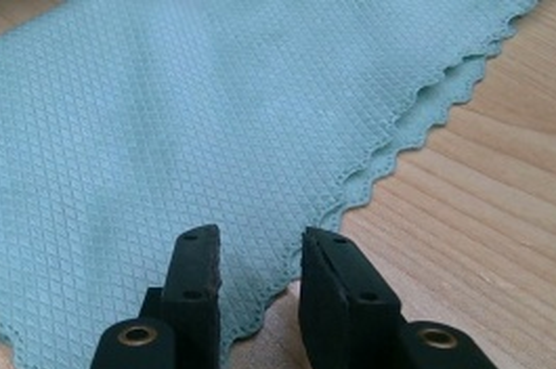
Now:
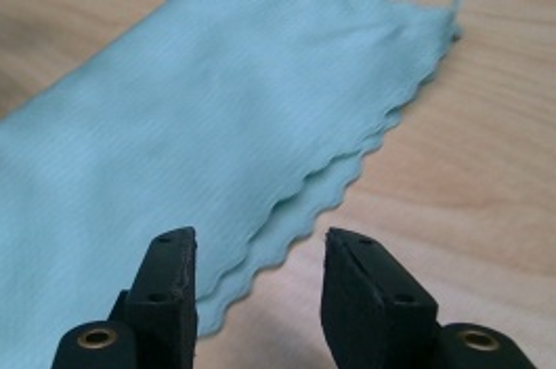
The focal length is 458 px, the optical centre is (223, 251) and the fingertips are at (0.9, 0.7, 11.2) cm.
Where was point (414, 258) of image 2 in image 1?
[508, 173]
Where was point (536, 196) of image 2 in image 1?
out of view
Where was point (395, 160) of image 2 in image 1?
[490, 84]
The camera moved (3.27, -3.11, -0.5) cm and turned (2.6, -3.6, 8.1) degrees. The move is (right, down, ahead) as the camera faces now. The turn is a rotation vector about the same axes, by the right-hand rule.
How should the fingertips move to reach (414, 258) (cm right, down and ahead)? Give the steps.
Same point in image 1: (508, 173)
Lens distortion: small
Without the rotation = (508, 173) rotated by (-2.6, 3.6, -8.1) degrees = (534, 149)
Shift in x = 534 - 414 = 120 px
Pixels from centre = 534 - 223 = 311 px
Depth = (focal length * move right - pixels from centre * move ahead) / shift = (458 * 3.27 - 311 * (-0.5)) / 120 = (1497.66 - (-155.5)) / 120 = 1653.16 / 120 = 13.8 cm
Right of the camera = (x - centre x) * depth / focal length = (414 - 223) * 13.8 / 458 = 5.8 cm
Down from the camera = (y - centre y) * depth / focal length = (258 - 251) * 13.8 / 458 = 0.2 cm
From the fingertips = (right, down, depth) - fingertips = (5.8, 0.2, 13.8) - (0.9, 0.7, 11.2) = (4.9, -0.5, 2.6) cm
If I closed now, would that point be between the fingertips? no
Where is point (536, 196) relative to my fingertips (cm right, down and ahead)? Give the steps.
Same point in image 1: out of view, so can't triangulate
Depth: about 13.7 cm
Right of the camera = (x - centre x) * depth / focal length = (536 - 223) * 13.7 / 458 = 9.4 cm
Down from the camera = (y - centre y) * depth / focal length = (196 - 251) * 13.7 / 458 = -1.6 cm
From the fingertips = (right, down, depth) - fingertips = (9.4, -1.6, 13.7) - (0.9, 0.7, 11.2) = (8.5, -2.3, 2.5) cm
If I closed now, would that point be between the fingertips? no
